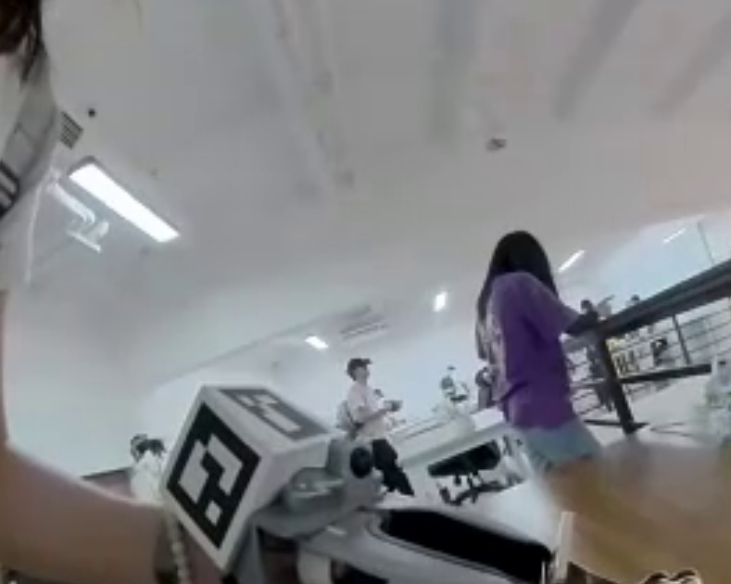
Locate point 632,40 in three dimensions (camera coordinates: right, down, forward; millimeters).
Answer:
(2143, -2466, 3208)

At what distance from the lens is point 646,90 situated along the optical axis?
3.768 m

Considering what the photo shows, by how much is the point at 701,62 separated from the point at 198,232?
17.528ft

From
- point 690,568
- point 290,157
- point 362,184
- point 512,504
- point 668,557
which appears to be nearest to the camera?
point 690,568

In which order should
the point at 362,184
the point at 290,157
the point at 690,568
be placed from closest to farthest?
the point at 690,568, the point at 290,157, the point at 362,184

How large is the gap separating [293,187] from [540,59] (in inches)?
102.58

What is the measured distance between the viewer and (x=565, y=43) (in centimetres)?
332.4

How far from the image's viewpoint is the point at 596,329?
4.383 feet

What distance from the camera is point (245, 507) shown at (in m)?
0.198

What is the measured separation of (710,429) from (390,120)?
13.104ft

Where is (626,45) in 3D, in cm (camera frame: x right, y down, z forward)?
(213.0, -243.6, 327.9)

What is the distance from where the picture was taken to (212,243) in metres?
4.891

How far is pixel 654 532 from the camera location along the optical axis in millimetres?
312

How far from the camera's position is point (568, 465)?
2.347 ft

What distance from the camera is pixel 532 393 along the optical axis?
1403 mm

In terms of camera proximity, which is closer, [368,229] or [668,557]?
[668,557]

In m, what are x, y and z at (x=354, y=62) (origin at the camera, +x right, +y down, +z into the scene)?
(-0.180, -1.767, 3.374)

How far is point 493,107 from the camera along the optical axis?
405.9 cm

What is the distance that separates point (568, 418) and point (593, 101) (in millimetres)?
3986

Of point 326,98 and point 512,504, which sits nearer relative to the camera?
point 512,504

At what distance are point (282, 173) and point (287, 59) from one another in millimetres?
1318

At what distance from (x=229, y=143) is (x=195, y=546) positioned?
3.943 m

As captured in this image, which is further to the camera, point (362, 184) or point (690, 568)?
point (362, 184)
